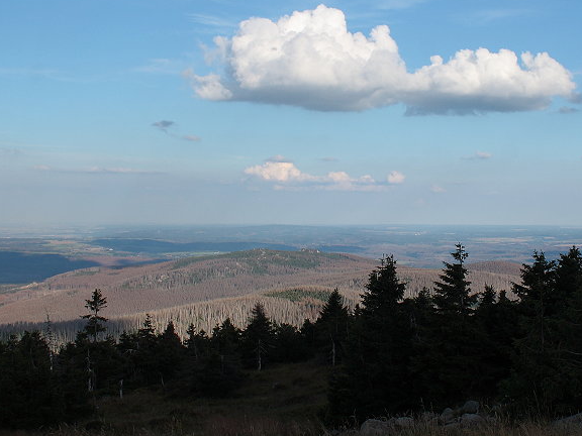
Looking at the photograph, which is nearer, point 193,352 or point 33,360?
point 33,360

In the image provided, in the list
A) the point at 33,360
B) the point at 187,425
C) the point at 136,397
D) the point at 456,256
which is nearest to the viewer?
the point at 456,256

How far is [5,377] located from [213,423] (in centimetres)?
1236

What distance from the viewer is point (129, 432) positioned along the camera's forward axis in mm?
24335

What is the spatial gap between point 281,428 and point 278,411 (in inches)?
397

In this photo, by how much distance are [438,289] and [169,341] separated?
34.6 metres

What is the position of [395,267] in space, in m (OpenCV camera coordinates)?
(5.33, 2.50, 27.59)

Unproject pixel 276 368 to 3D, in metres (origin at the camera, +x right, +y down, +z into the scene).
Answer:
(-0.84, 12.67, 49.26)

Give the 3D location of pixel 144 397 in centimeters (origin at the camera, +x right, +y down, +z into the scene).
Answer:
(-1002, 1268, 4313)

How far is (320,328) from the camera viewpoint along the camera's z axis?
165 ft

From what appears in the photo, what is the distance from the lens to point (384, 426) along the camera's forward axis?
39.0 feet

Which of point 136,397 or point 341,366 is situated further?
point 136,397

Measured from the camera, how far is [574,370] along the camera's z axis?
1030 centimetres

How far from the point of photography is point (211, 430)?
62.5 feet

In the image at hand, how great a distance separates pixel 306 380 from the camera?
39.6 metres

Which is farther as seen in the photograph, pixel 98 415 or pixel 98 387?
pixel 98 387

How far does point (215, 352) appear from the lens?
1623 inches

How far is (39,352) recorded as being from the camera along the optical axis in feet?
104

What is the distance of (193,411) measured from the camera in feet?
111

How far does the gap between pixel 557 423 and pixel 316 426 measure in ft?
42.4

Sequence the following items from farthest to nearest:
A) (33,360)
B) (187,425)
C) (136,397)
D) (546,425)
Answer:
(136,397) → (33,360) → (187,425) → (546,425)

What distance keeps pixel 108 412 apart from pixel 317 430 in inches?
848

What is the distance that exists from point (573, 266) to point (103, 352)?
3374 centimetres
